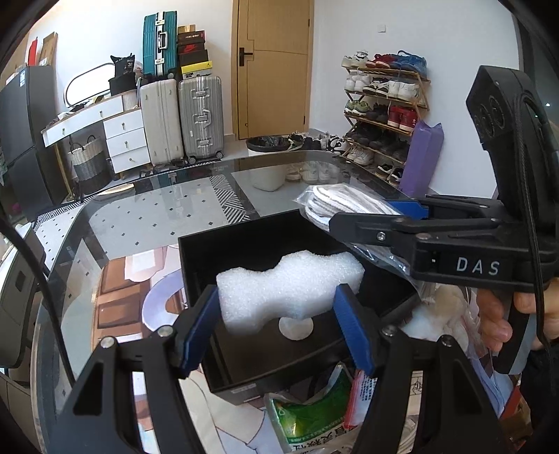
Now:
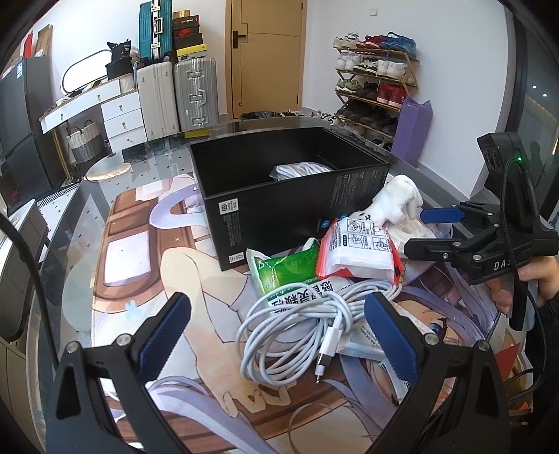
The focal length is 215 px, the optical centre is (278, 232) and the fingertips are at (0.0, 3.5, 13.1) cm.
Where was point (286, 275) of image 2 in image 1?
[309, 421]
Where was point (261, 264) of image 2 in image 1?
[281, 410]
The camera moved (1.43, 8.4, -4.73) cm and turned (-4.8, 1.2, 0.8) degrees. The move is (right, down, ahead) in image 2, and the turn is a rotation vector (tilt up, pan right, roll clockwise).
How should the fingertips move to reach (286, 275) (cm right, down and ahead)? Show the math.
In image 1: (309, 421)
Lens distortion: too large to triangulate
Depth by eye ≈ 15.6 cm
Right of the camera = (x - centre x) × depth / focal length = (286 - 278) × 15.6 / 215 = 0.6 cm
Down from the camera = (y - centre y) × depth / focal length = (275 - 232) × 15.6 / 215 = 3.1 cm
From the fingertips = (right, down, depth) - fingertips = (0.6, 3.1, 15.6) - (0.0, 3.5, 13.1) = (0.6, -0.4, 2.5) cm
Would closing now pinch that exact spot? no
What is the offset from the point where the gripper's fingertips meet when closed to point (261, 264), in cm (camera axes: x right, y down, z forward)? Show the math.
In image 1: (281, 410)
Lens distortion: too large to triangulate
Depth by eye ≈ 16.2 cm
Right of the camera = (x - centre x) × depth / focal length = (261 - 278) × 16.2 / 215 = -1.3 cm
Down from the camera = (y - centre y) × depth / focal length = (264 - 232) × 16.2 / 215 = 2.4 cm
From the fingertips = (right, down, depth) - fingertips = (-1.3, 2.4, 16.2) - (0.0, 3.5, 13.1) = (-1.3, -1.1, 3.1) cm
Would closing now pinch that exact spot? no
